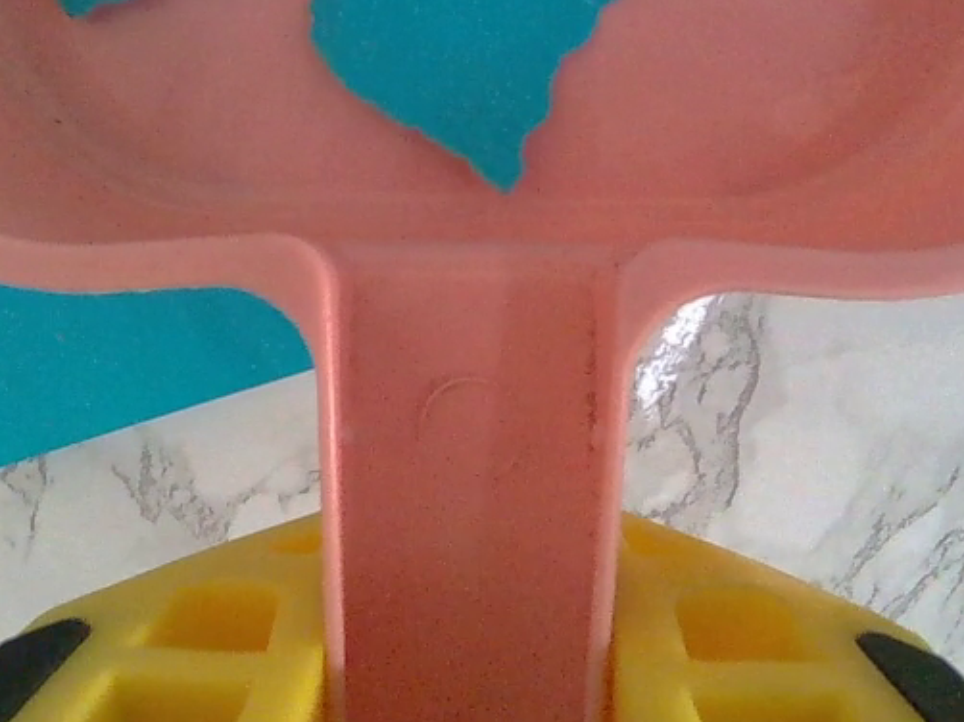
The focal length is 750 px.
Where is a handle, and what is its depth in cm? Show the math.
Location: (475, 381)
Opposite edges: (325, 513), (619, 513)
Size in the image = 619 - 325 = 294 px
True size ≈ 2.4 cm
Distance = focal length * true size / size in the image = 750 * 2.4 / 294 = 6.1 cm
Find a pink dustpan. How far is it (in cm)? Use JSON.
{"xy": [824, 98], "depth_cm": 10.6}
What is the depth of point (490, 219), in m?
0.109
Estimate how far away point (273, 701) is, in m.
0.056
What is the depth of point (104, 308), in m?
0.124
